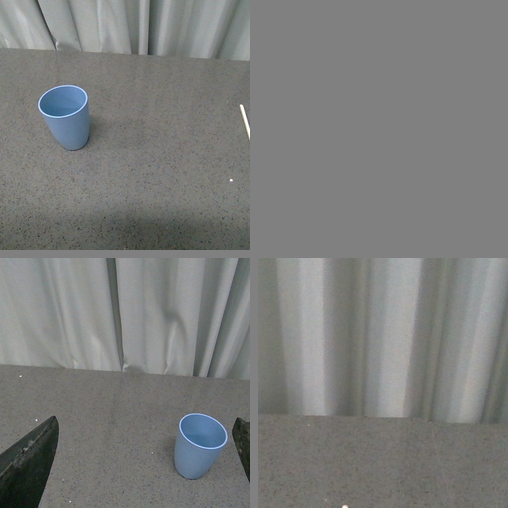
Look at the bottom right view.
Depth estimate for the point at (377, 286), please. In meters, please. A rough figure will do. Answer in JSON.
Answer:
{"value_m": 0.63}
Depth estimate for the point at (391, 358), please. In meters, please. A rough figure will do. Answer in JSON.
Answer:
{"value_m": 0.66}
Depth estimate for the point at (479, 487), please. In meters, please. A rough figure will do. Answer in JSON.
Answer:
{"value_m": 0.55}
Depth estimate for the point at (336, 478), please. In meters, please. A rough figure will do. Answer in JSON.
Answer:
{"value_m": 0.54}
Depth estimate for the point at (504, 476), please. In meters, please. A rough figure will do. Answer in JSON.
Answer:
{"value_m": 0.57}
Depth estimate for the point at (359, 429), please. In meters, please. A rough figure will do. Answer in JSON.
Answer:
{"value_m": 0.65}
